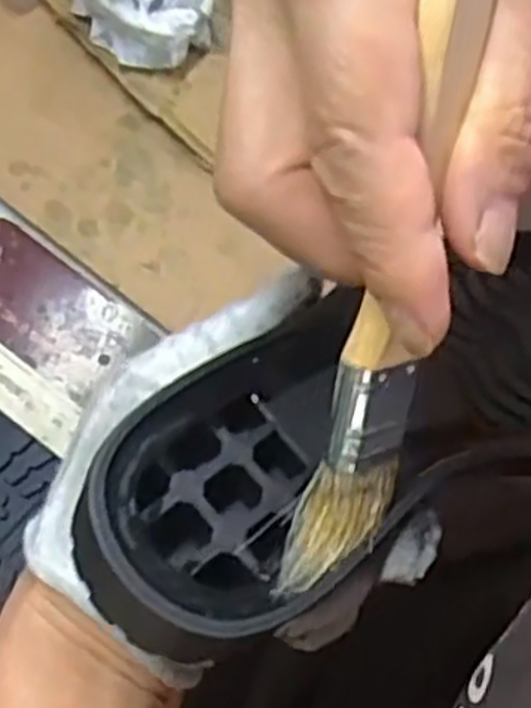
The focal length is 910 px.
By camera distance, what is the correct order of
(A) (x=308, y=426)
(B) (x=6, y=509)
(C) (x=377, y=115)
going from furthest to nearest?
(B) (x=6, y=509), (A) (x=308, y=426), (C) (x=377, y=115)

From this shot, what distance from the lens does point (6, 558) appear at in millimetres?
346

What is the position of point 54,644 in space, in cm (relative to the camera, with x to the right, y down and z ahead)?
(-5.6, 7.7, 23.8)

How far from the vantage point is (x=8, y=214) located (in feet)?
1.313

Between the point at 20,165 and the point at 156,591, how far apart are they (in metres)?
0.261

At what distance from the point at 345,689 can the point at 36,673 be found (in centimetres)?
14.5

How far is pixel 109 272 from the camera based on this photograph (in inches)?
15.27

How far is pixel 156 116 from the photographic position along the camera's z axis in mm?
410

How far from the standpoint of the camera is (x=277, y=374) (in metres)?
0.231

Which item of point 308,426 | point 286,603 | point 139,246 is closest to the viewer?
point 286,603

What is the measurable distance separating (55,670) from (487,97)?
17.4 centimetres

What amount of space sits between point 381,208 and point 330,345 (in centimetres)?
7.2

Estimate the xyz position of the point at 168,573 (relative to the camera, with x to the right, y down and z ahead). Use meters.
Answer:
(-0.021, 0.047, 0.194)

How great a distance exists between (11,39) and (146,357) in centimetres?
24.0

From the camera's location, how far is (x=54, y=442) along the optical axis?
0.381 m

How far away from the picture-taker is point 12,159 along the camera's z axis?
397mm

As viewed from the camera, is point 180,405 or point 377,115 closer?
point 377,115

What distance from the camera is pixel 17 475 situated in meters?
0.353

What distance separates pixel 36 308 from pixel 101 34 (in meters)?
0.126

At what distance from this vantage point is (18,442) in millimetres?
366

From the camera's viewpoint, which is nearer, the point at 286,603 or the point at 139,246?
the point at 286,603

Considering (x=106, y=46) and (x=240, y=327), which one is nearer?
(x=240, y=327)

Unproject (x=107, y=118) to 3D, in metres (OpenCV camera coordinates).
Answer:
(-0.070, -0.104, 0.408)
